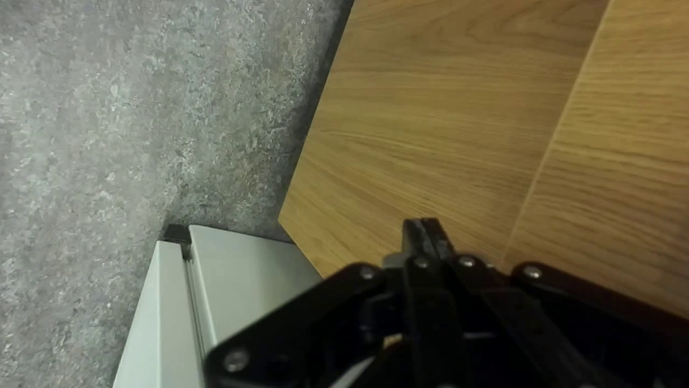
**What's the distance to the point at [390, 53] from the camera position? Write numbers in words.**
fifty-three centimetres

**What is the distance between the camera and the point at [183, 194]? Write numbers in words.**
seventy-seven centimetres

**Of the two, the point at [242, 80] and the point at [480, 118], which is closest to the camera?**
the point at [480, 118]

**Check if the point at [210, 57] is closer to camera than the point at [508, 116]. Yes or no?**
no

